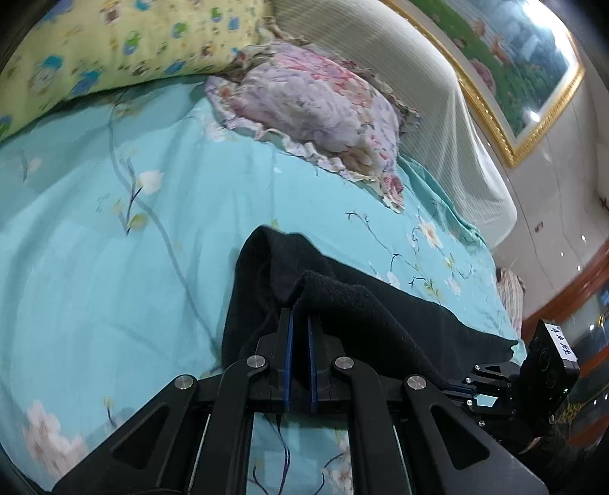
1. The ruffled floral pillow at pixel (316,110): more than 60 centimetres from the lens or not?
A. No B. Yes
A
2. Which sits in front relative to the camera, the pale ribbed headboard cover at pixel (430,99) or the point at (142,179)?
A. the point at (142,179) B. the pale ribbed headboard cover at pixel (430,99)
A
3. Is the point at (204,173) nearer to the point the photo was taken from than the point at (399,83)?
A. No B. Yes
B
